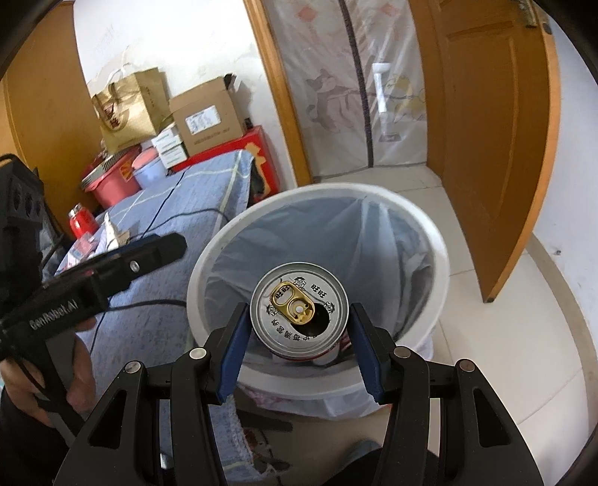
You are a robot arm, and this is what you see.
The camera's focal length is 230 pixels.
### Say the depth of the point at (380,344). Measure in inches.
Roughly 3.2 in from the viewpoint.

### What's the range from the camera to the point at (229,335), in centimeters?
About 8.7 cm from the camera.

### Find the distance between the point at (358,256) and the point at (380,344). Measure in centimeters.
Around 21.5 cm.

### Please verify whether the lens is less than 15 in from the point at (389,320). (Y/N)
Y.

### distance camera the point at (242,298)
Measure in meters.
The depth is 0.272 m.

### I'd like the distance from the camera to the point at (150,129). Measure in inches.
Around 26.7 in.

